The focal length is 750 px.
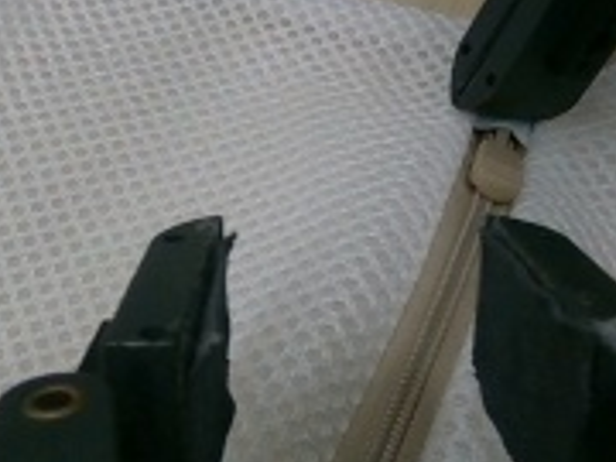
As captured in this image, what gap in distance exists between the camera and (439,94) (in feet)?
0.553

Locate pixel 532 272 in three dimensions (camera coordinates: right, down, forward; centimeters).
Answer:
(2.5, 0.5, 8.5)

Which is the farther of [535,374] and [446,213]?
[446,213]

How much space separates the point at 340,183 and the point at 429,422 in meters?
0.052

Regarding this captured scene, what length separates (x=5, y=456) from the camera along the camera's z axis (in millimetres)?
61

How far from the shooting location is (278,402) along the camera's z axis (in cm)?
13.2

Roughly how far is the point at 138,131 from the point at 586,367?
0.116 m

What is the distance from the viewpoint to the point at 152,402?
2.79 inches

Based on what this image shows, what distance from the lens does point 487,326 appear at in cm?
9.5

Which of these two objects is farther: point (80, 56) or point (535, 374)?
point (80, 56)

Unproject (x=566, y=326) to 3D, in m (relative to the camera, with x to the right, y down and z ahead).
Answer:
(0.026, 0.010, 0.075)

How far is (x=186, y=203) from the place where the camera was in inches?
6.02

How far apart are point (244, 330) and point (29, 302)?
41 mm

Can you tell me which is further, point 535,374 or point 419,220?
point 419,220

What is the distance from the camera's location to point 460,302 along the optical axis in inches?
5.74

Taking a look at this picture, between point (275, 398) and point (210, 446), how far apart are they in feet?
0.175

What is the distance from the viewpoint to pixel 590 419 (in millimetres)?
71
